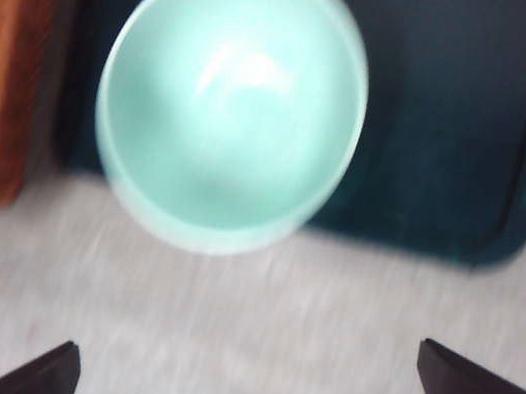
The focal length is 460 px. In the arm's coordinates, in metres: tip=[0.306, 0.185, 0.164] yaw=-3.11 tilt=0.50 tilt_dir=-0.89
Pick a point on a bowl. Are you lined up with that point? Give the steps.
Bowl: at (232, 117)
Going straight down, the gripper lands at: (325, 304)
Offset right in the picture ~ -0.051 m
Offset up in the picture ~ 0.103 m
Picture right, in the arm's axes = (cos(yaw), sin(yaw)) = (cos(-3.11), sin(-3.11)) = (-1.000, -0.032)
Picture up, in the arm's axes = (-sin(yaw), cos(yaw)) = (0.032, -1.000)
Move = offset right * picture right + offset up * picture up = -0.051 * (-1.000, -0.032) + 0.103 * (0.032, -1.000) = (0.054, -0.101) m
Target = tip + move = (0.306, 0.185) + (0.054, -0.101) = (0.360, 0.084) m
Length of the move = sqrt(0.054**2 + (-0.101)**2) = 0.115 m
Lined up (within 0.02 m)? 0.115 >= 0.02, so no
